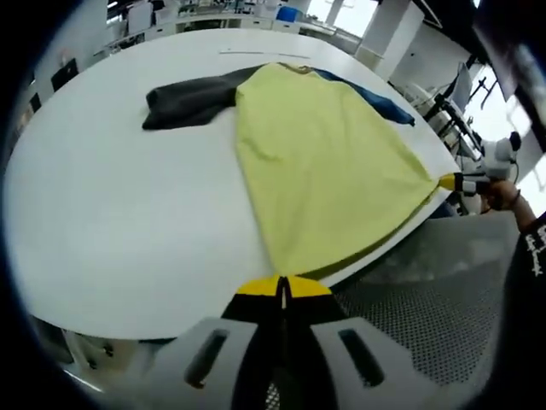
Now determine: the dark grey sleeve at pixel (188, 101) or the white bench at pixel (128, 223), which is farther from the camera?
The dark grey sleeve
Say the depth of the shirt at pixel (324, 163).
~221 mm
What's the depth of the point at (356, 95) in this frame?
~349 mm
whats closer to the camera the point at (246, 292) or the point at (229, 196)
The point at (246, 292)
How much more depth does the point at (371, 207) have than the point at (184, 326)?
~103 mm
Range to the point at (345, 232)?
~182 mm
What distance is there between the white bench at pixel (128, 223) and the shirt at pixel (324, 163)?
~236 mm
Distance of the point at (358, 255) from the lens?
~174 mm
